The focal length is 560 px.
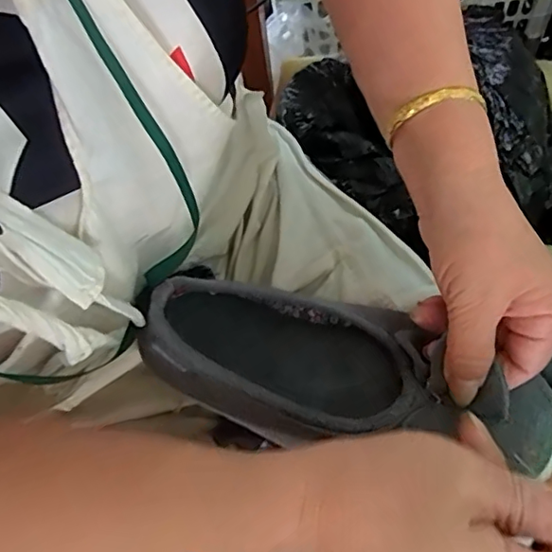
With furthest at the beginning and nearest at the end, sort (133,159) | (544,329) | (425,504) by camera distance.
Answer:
(544,329) → (133,159) → (425,504)

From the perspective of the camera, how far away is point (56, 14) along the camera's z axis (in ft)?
0.616

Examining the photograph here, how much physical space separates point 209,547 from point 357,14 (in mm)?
276

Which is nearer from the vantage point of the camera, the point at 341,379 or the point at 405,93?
the point at 405,93

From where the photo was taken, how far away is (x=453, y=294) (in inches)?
10.74

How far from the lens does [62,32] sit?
0.193m

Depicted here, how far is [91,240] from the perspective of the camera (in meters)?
0.263

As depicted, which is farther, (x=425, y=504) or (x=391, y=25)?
(x=391, y=25)

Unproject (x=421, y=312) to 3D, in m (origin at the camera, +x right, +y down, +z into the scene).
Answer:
(0.084, 0.021, 0.313)

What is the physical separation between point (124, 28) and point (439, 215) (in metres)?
0.170

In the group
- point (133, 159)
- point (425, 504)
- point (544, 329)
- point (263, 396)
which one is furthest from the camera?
point (263, 396)

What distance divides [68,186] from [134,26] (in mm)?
72

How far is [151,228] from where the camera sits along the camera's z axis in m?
0.305

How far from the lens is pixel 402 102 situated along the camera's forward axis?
29.6 centimetres

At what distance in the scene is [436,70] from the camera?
0.938ft

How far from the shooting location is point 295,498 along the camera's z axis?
0.234 metres

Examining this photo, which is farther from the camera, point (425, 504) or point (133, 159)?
point (133, 159)

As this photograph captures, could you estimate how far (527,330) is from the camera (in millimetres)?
277

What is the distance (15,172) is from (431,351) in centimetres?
21.8

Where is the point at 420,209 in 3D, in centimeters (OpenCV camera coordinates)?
(8.2, -3.8, 30.5)

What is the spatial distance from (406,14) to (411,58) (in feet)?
0.085

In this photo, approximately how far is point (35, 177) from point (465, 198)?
0.633 ft

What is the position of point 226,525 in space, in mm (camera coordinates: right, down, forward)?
(-18, 97, 233)
